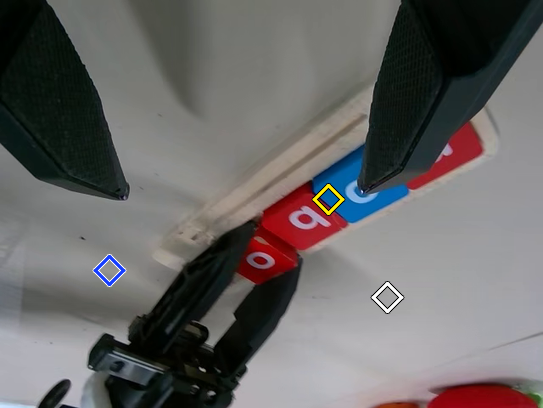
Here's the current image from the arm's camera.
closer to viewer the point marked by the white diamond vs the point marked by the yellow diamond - The point marked by the yellow diamond.
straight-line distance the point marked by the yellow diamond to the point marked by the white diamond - 11 cm.
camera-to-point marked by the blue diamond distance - 21 cm.
